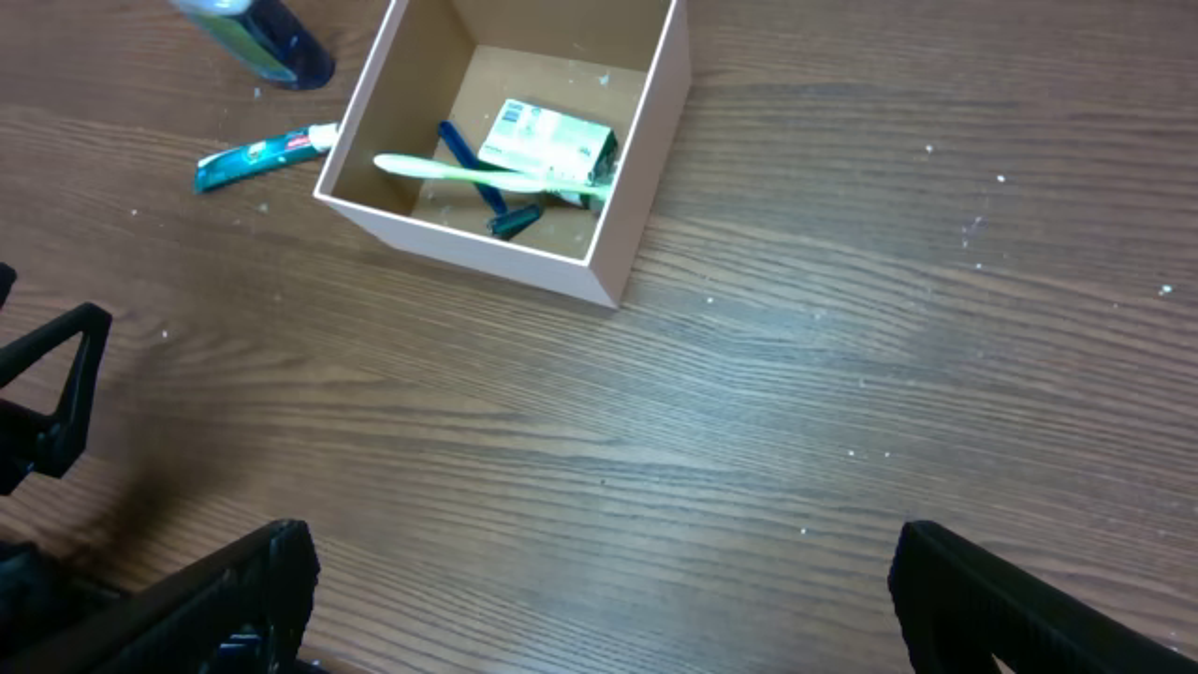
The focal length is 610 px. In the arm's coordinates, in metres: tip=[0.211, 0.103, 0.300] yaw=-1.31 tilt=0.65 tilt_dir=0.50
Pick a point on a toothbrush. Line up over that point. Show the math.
Toothbrush: at (401, 165)
Spot straight below the gripper: (681, 481)
Offset right in the picture ~ -0.182 m
Offset up in the picture ~ 0.211 m
Picture right, in the arm's axes = (cos(yaw), sin(yaw)) = (cos(-1.31), sin(-1.31)) = (0.258, -0.966)
Picture up, in the arm's axes = (-sin(yaw), cos(yaw)) = (0.966, 0.258)
Move = offset right * picture right + offset up * picture up = -0.182 * (0.258, -0.966) + 0.211 * (0.966, 0.258) = (0.157, 0.230) m
New position = tip + move = (0.211, 0.103) + (0.157, 0.230) = (0.368, 0.333) m
Length of the move = sqrt(0.157**2 + 0.230**2) = 0.278 m
Lined up before the move (within 0.02 m)? 0.278 >= 0.02, so no
